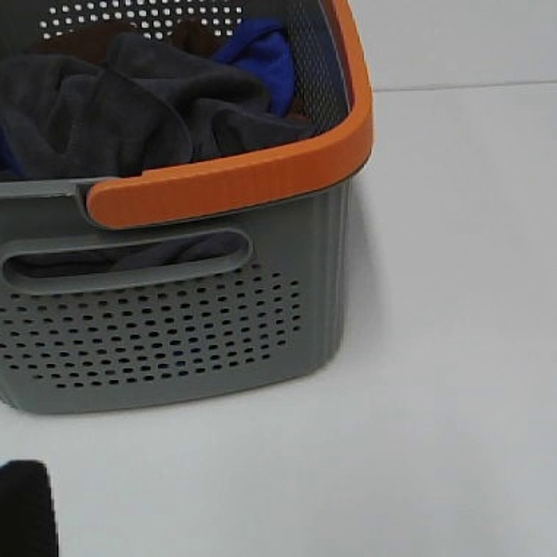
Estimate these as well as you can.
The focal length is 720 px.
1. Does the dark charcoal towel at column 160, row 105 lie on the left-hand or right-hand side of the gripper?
left
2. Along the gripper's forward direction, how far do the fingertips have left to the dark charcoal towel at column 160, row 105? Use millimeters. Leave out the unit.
406
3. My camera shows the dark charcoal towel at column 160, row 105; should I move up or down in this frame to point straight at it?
up
